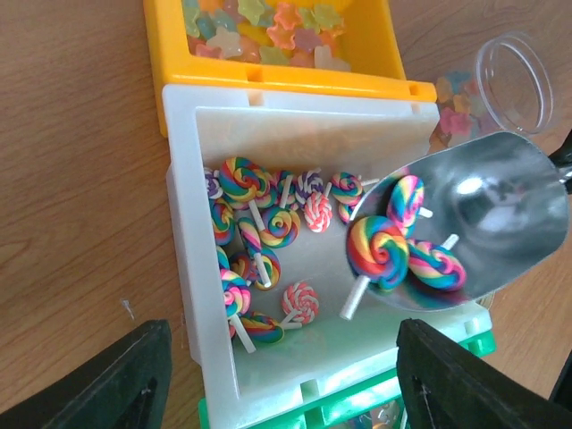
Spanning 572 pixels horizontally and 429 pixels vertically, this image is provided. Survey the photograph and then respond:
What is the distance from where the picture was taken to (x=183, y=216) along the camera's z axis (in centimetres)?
11.8

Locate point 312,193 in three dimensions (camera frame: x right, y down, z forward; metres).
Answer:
(0.019, -0.014, 0.219)

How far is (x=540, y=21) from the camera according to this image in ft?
1.41

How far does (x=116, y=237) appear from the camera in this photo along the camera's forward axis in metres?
0.18

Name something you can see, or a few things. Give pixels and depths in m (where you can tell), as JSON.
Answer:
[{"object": "yellow bin", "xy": [268, 79], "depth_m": 0.141}, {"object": "scoop", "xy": [483, 223], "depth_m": 0.160}, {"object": "candies", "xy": [268, 23], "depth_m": 0.237}, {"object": "clear cup", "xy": [513, 75]}]

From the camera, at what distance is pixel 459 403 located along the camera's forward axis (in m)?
0.06

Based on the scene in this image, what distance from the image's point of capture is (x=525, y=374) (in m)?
0.29

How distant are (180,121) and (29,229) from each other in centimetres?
9.9

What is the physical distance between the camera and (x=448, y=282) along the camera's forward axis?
0.14 m

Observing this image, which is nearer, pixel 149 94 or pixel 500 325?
pixel 149 94

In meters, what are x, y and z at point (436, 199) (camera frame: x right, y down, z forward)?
(0.070, -0.008, 0.159)

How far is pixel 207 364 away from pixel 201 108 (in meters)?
0.09

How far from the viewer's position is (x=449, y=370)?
0.07 meters

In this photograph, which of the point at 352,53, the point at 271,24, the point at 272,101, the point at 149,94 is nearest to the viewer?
the point at 272,101

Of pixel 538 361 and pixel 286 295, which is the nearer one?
pixel 286 295

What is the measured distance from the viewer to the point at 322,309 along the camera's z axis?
0.22m

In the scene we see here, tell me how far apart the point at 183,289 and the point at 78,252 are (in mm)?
54

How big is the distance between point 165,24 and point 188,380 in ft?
0.54
